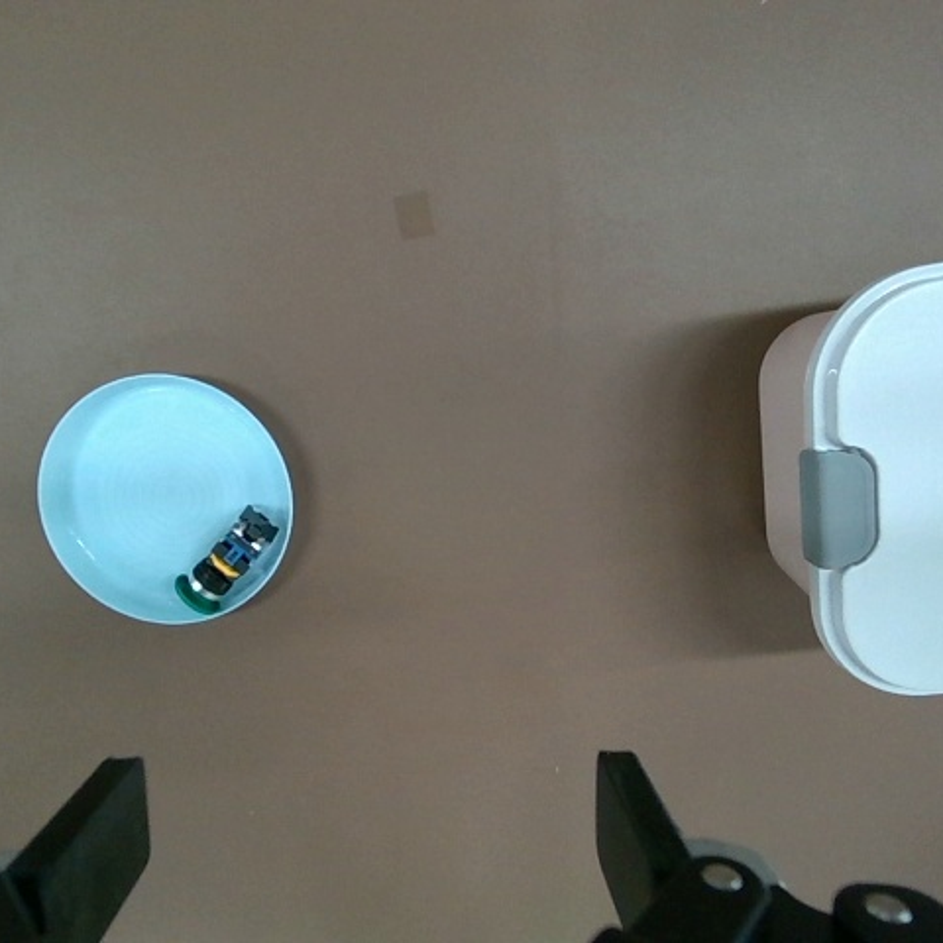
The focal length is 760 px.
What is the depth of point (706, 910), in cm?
9.6
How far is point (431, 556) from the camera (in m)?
0.572
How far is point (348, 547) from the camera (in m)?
0.572
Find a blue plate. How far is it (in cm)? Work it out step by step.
Pixel: (154, 462)
Opposite edges: (73, 407), (257, 591)
Size in pixels = √((257 − 73)² + (591 − 407)²) = 260 px
Real size ≈ 18.7 cm
Depth = focal length × real size / size in pixels = 760 × 18.7 / 260 = 54.7 cm
